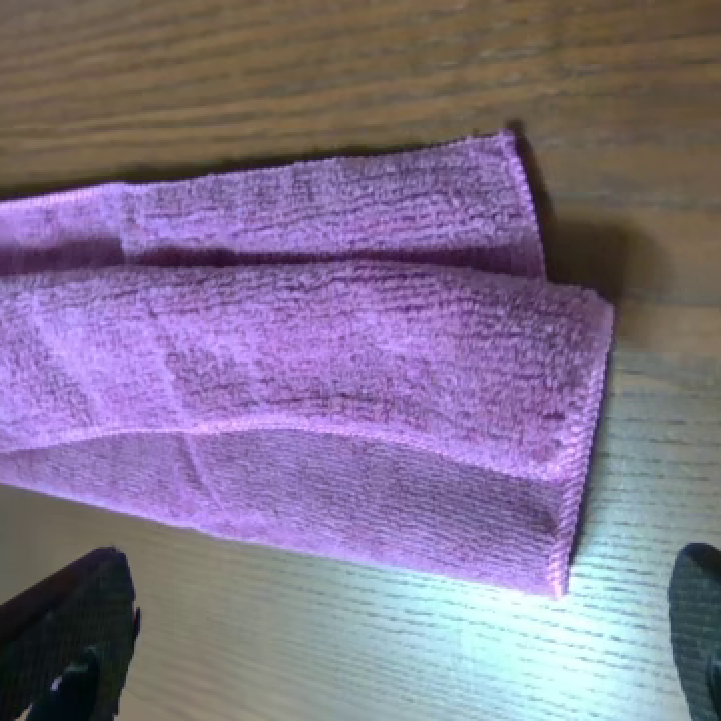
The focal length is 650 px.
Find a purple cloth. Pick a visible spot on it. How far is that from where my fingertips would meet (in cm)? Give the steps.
Where the fingertips would meet: at (391, 596), depth ≈ 9.5 cm
Purple cloth: at (267, 357), depth ≈ 20.2 cm
Ahead = object depth − fingertip depth = 20.2 − 9.5 = 10.7 cm
Right of the fingertips ≈ -3.9 cm
Down from the fingertips ≈ -3.5 cm
Distance = √(ahead² + right² + down²) = √(10.7² + (-3.9)² + (-3.5)²) = 11.9 cm
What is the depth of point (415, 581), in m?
0.230
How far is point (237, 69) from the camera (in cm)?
20.4
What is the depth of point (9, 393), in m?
0.251
